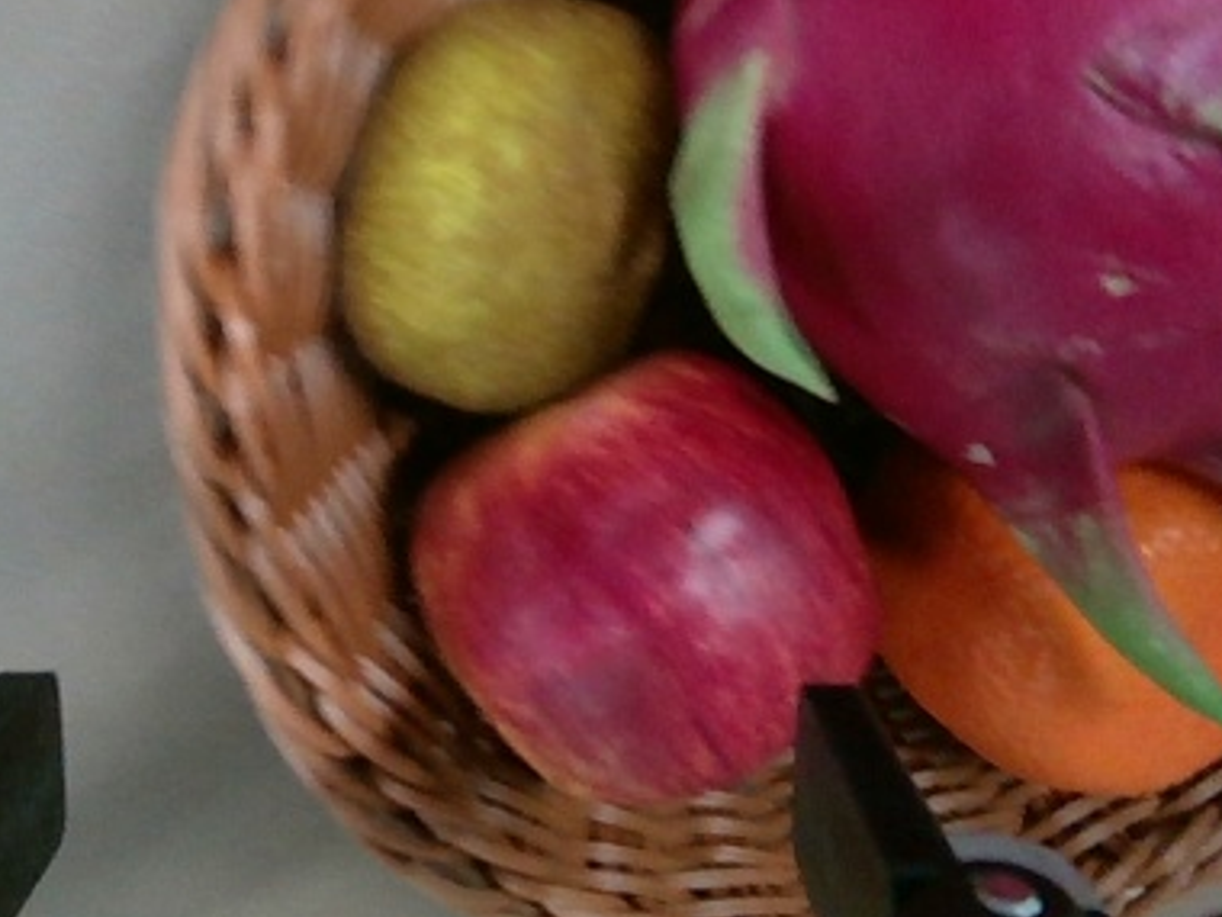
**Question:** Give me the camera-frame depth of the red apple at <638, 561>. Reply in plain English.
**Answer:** Approximately 181mm.

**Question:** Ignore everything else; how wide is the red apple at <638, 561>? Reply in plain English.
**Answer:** Best guess: 66mm.

